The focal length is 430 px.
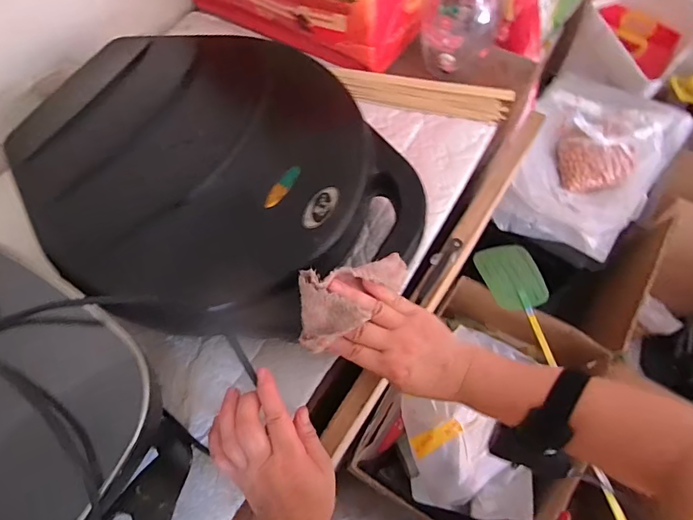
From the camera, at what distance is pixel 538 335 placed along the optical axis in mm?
859

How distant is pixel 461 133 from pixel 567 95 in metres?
0.71

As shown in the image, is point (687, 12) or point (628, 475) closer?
point (628, 475)

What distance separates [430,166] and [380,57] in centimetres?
18.6

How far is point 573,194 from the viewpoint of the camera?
3.250 ft

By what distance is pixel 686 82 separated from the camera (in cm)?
135.8

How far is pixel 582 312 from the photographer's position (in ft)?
3.95

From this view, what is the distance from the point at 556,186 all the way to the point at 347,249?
0.76m

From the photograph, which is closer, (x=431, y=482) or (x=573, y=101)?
(x=431, y=482)

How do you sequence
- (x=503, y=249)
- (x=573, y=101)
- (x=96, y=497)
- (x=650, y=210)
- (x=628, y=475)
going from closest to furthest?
1. (x=96, y=497)
2. (x=628, y=475)
3. (x=503, y=249)
4. (x=573, y=101)
5. (x=650, y=210)

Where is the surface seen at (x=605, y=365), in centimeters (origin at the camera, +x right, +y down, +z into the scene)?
(49.2, 20.3, 83.3)

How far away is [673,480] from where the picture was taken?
1.044 ft

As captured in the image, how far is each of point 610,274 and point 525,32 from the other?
67.4cm

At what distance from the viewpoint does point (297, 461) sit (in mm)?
352

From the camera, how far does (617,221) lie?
3.161 ft

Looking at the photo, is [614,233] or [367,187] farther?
[614,233]

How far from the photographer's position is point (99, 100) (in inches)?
20.23

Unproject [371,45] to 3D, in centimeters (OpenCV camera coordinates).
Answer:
(3.3, -28.6, 60.1)

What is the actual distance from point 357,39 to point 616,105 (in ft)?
2.53

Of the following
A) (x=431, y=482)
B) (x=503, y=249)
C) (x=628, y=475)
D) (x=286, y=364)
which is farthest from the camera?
(x=503, y=249)

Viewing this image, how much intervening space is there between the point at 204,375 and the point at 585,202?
893 mm

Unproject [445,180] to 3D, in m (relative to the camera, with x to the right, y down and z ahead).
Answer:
(0.123, -0.098, 0.552)

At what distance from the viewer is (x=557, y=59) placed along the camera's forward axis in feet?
5.14
